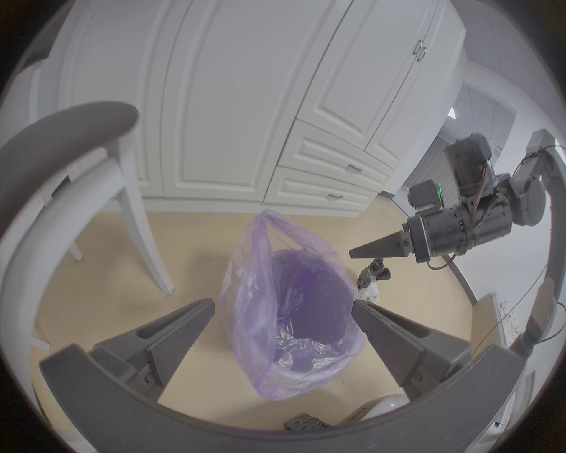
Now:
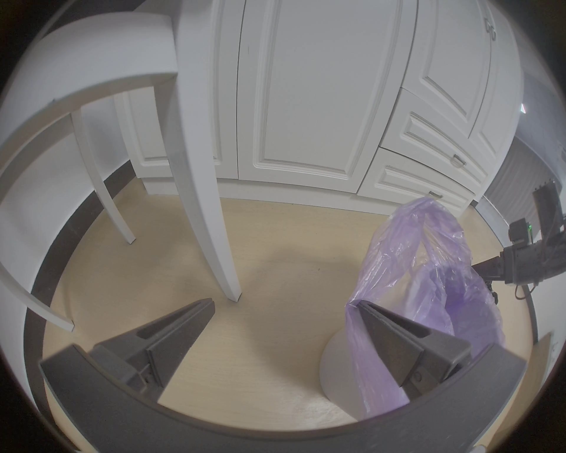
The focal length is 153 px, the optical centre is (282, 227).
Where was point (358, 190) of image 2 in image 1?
[264, 198]
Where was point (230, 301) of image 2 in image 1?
[166, 295]
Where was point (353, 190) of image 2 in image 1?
[259, 199]
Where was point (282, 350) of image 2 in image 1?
[209, 324]
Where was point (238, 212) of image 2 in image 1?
[166, 224]
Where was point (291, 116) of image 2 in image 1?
[203, 146]
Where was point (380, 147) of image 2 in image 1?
[278, 165]
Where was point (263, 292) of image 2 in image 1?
[190, 285]
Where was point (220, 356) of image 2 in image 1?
hidden
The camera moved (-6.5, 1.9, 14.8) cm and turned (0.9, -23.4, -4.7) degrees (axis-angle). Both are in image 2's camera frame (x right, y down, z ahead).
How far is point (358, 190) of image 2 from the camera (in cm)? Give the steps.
Same point in image 1: (264, 198)
Lens distortion: too large to triangulate
Estimated depth ~ 49.5 cm
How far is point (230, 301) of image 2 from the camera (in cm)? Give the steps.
Same point in image 1: (166, 295)
Lens distortion: too large to triangulate
Estimated depth ~ 29.5 cm
